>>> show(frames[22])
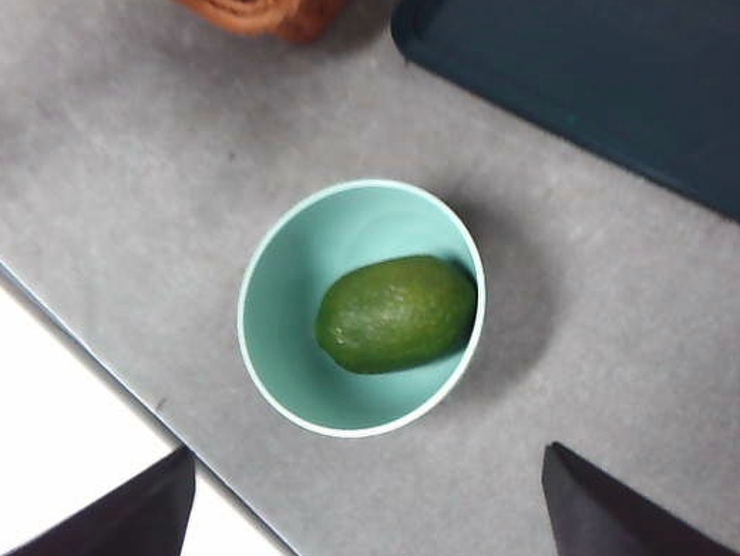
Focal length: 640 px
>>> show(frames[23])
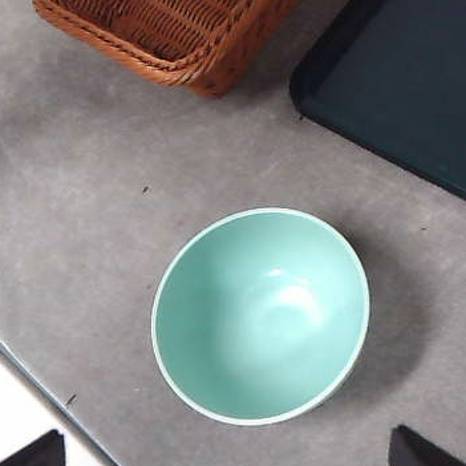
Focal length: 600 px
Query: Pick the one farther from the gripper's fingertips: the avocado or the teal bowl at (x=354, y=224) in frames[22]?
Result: the teal bowl
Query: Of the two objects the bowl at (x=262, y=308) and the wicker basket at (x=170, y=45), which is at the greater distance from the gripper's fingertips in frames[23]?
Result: the wicker basket
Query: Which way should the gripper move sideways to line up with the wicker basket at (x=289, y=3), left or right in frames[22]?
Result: left
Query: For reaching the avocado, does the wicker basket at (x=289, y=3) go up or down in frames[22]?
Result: down
